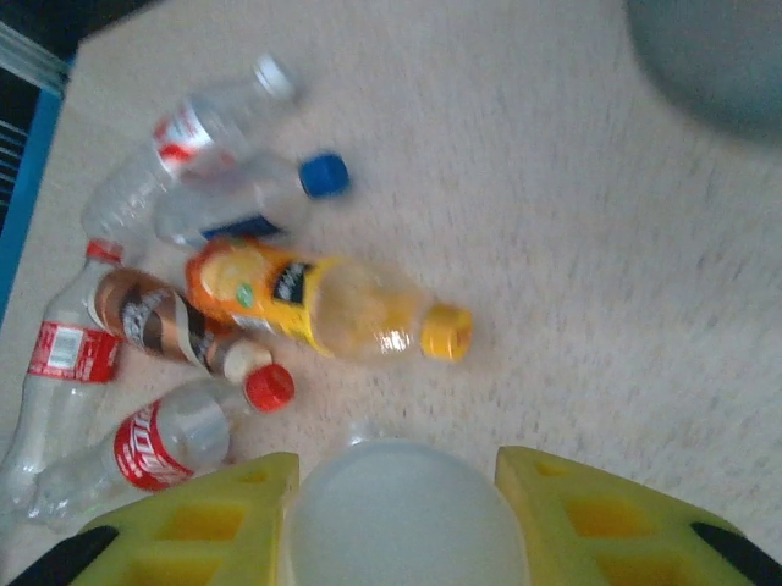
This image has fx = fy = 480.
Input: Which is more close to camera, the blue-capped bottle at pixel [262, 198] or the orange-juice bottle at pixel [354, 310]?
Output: the orange-juice bottle
